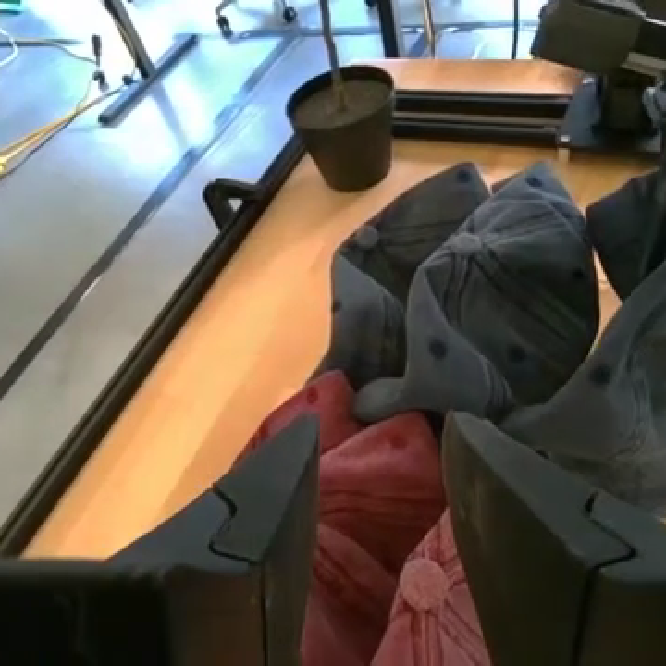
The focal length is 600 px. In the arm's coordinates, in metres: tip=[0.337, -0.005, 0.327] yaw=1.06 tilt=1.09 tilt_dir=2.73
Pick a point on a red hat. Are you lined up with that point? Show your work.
Red hat: at (359, 470)
Going straight down, the gripper lands at: (415, 642)
Gap right in the picture: about -0.018 m
Gap up in the picture: about 0.081 m
Picture right, in the arm's axes = (cos(yaw), sin(yaw)) = (cos(1.06), sin(1.06)) = (0.489, 0.872)
Picture up, in the arm's axes = (-sin(yaw), cos(yaw)) = (-0.872, 0.489)
Move = gap right * picture right + gap up * picture up = -0.018 * (0.489, 0.872) + 0.081 * (-0.872, 0.489) = (-0.079, 0.024) m
Target = tip + move = (0.337, -0.005) + (-0.079, 0.024) = (0.258, 0.019) m
Distance to move = sqrt((-0.079)^2 + 0.024^2) = 0.083 m
Lined up (within 0.02 m)? 0.083 >= 0.02, so no
